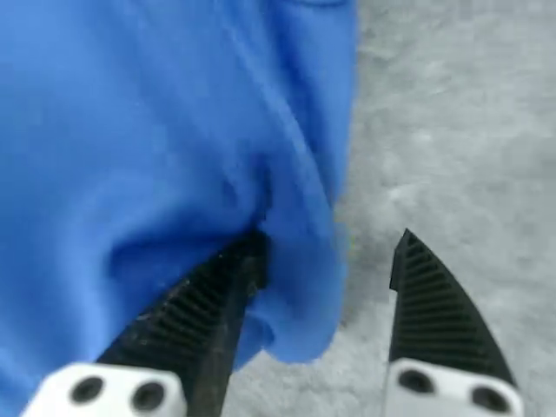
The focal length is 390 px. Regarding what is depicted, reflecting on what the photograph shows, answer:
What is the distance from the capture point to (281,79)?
11.3 centimetres

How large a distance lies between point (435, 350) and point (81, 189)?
117 millimetres

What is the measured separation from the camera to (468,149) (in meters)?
0.126

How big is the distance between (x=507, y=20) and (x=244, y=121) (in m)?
0.078

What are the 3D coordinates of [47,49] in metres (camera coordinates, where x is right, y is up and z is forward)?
(-0.064, 0.044, 0.113)

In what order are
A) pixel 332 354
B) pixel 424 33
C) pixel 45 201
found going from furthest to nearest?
pixel 332 354
pixel 45 201
pixel 424 33

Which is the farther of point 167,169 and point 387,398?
point 167,169

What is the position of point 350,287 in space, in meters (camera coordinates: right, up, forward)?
(0.031, -0.034, 0.157)

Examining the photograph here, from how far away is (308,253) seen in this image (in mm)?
133

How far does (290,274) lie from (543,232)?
0.089 m

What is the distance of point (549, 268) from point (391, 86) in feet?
0.303

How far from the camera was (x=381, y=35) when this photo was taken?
4.39 inches

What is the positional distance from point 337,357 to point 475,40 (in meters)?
0.136

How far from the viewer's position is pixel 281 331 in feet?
0.488

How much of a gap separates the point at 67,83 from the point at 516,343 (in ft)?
0.633

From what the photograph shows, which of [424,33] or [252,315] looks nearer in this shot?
[424,33]

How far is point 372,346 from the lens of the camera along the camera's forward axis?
17.2 centimetres

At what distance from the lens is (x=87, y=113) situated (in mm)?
122

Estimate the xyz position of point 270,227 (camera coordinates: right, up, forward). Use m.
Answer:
(-0.001, -0.008, 0.134)

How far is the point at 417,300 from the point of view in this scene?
97mm

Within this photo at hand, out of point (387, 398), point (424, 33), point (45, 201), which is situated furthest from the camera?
point (45, 201)

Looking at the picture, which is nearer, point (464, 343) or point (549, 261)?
point (464, 343)

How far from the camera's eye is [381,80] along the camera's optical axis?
117mm
